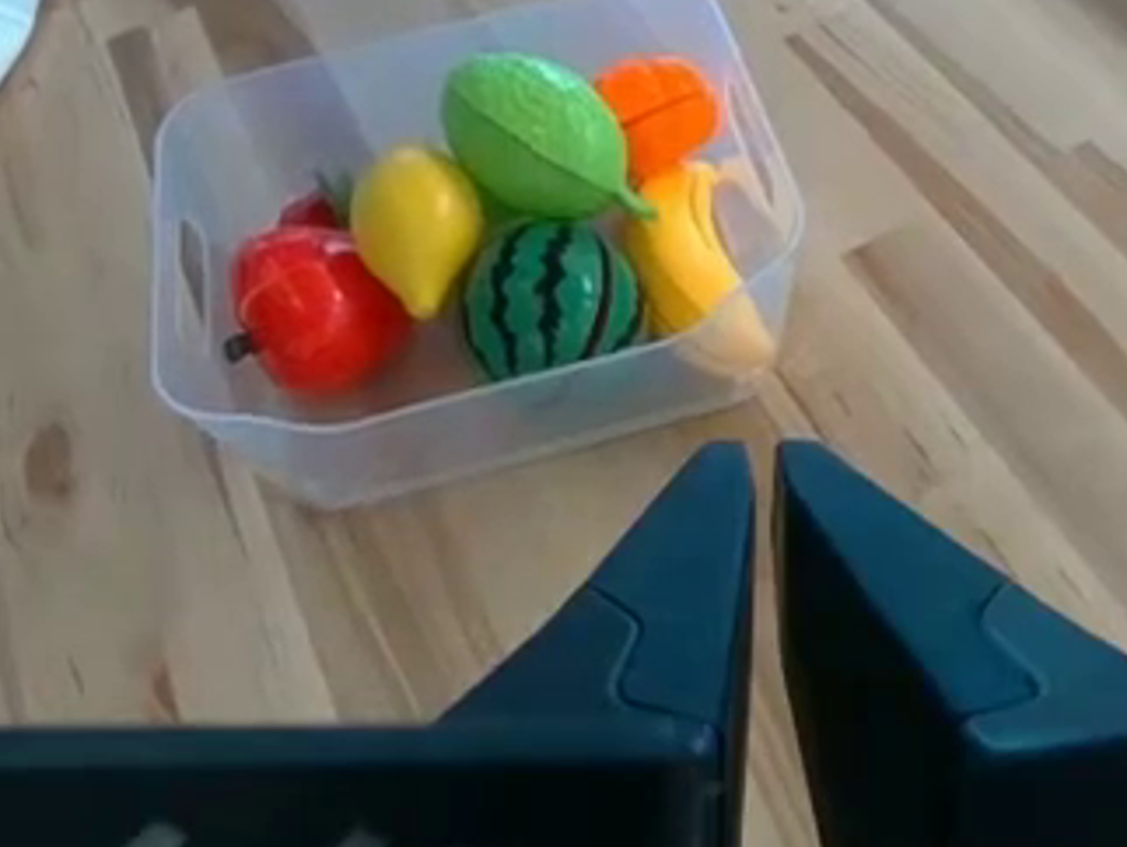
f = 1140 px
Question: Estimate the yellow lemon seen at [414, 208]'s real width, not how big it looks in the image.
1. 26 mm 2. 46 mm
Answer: 2

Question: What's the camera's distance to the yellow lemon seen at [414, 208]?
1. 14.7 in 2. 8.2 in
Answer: 1

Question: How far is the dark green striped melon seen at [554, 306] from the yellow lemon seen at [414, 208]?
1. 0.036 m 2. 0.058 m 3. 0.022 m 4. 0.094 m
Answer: 2

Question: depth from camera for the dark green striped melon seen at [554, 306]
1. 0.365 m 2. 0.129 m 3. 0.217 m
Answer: 1

